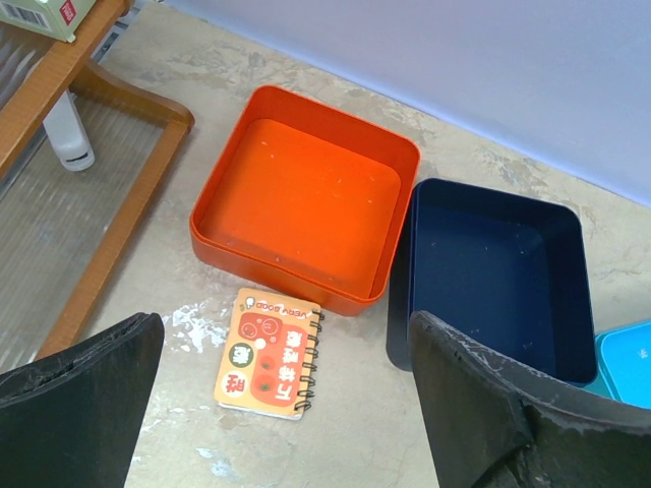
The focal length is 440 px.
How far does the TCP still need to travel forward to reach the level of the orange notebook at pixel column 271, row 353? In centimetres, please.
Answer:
11.5 centimeters
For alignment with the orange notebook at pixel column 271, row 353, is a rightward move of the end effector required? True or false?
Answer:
false
